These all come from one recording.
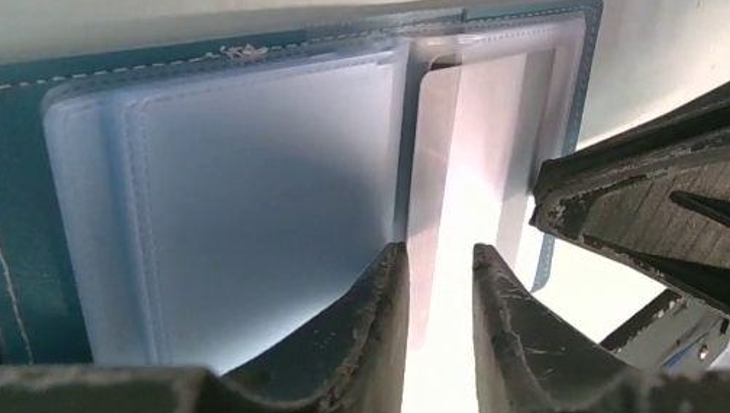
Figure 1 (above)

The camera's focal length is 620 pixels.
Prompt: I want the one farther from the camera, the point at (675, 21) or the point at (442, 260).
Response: That's the point at (675, 21).

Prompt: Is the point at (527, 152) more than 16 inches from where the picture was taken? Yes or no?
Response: no

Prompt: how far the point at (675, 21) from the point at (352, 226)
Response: My estimate is 6.1 inches.

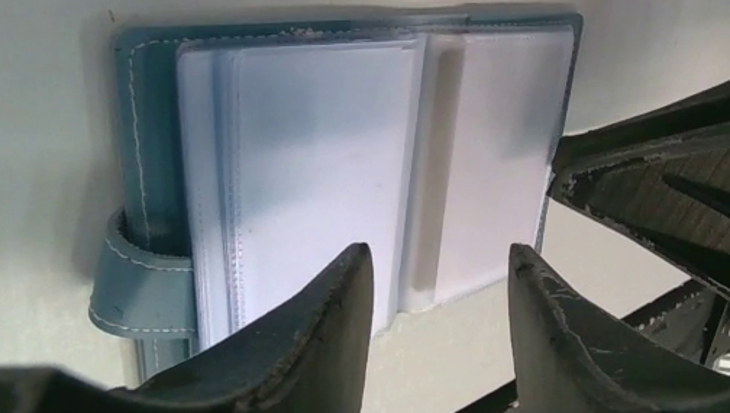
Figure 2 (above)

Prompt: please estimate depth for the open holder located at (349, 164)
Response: It's roughly 6.9 inches from the lens.

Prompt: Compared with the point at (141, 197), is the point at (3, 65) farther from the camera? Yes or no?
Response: no

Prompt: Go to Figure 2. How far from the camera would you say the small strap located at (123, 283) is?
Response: Somewhere near 5.7 inches.

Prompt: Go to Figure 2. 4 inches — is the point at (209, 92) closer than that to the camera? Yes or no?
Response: no

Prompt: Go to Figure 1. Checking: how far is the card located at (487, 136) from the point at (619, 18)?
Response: It comes to 2.7 inches.

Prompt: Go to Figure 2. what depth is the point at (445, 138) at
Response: Somewhere near 7.7 inches.

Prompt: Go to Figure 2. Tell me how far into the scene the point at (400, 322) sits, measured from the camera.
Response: It's roughly 9.1 inches from the lens.

